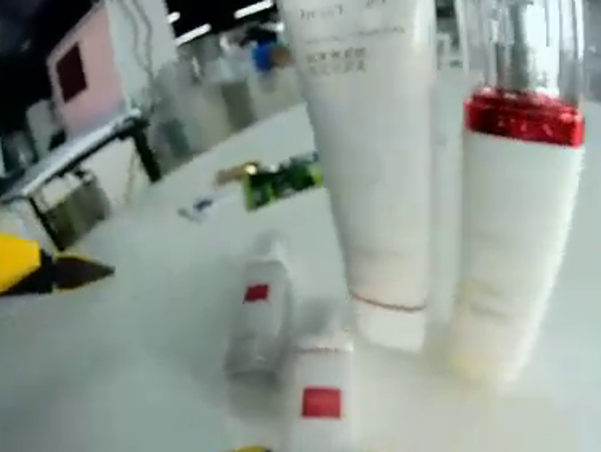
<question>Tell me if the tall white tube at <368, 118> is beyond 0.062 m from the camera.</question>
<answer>Yes</answer>
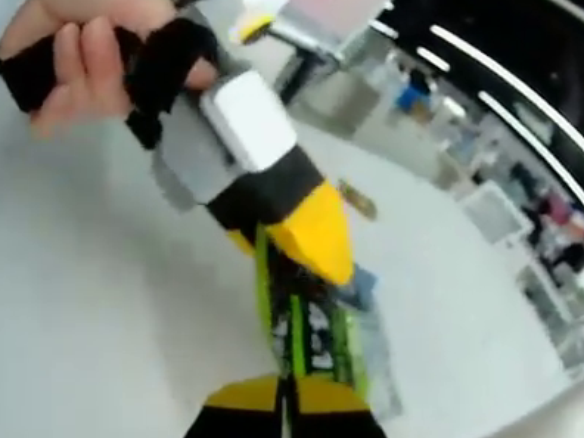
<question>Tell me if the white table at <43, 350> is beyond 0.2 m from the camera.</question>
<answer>No</answer>
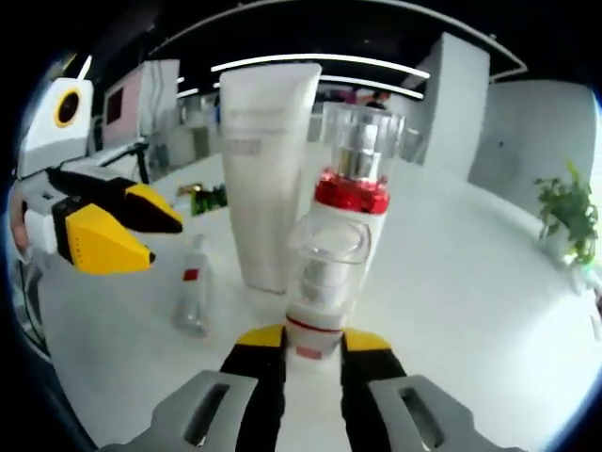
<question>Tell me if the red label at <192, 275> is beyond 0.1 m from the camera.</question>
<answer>Yes</answer>
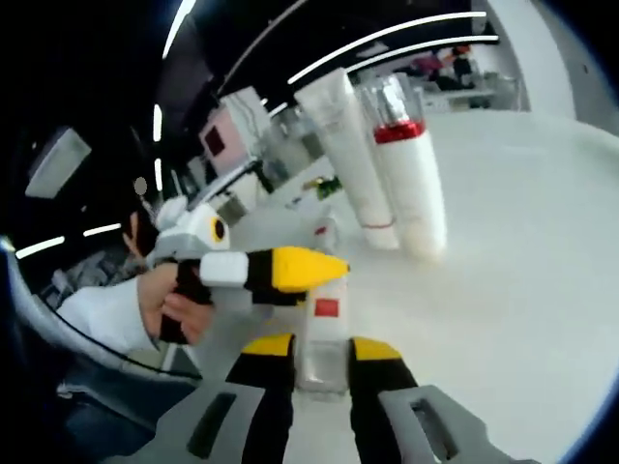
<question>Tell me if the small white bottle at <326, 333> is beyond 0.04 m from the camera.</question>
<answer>Yes</answer>
